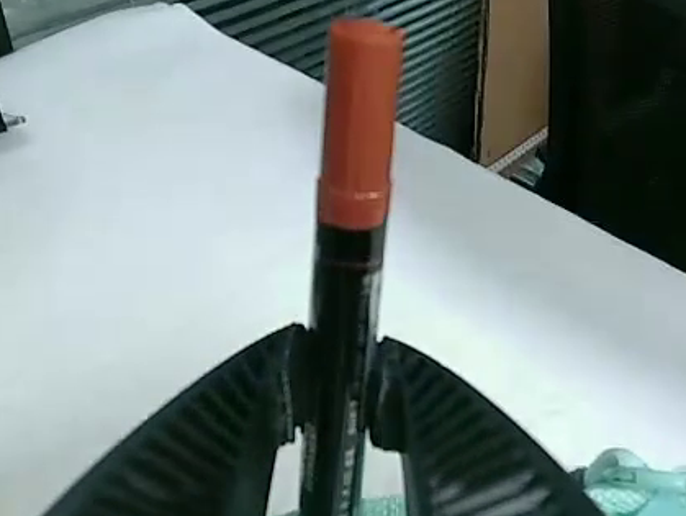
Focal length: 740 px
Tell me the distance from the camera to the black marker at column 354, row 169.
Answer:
roughly 121 millimeters
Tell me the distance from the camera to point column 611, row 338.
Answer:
roughly 458 millimeters
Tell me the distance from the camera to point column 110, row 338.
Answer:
roughly 441 millimeters
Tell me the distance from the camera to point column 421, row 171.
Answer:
roughly 570 millimeters
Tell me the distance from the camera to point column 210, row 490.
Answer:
roughly 94 millimeters
